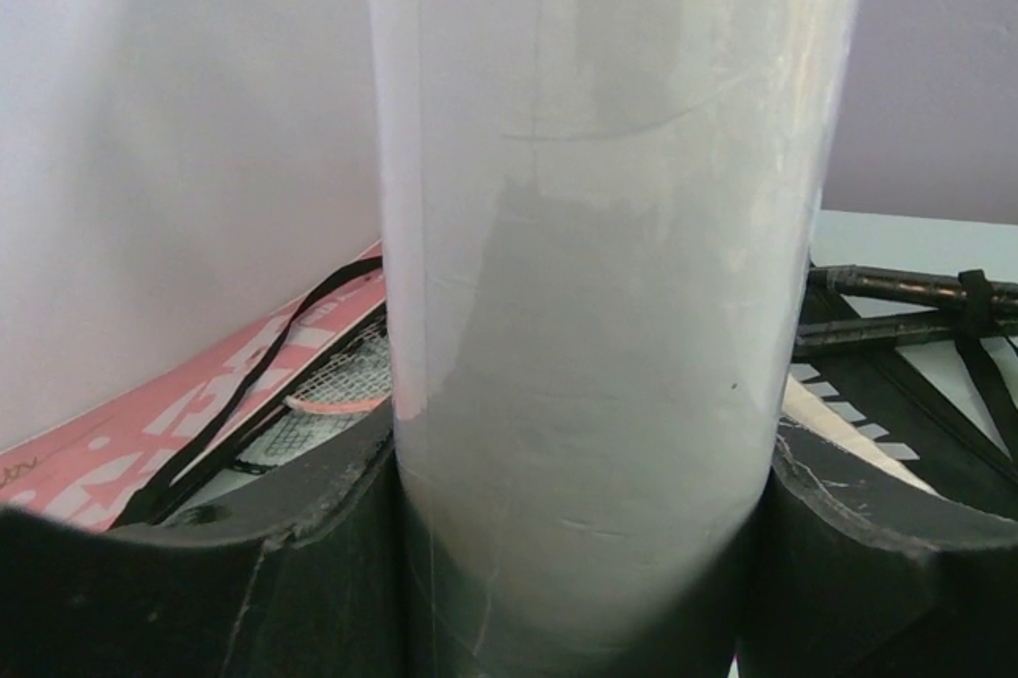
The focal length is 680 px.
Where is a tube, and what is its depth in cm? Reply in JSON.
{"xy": [610, 52], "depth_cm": 6.0}
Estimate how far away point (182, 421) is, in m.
0.569
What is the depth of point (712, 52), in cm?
6.1
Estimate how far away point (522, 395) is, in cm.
7.5
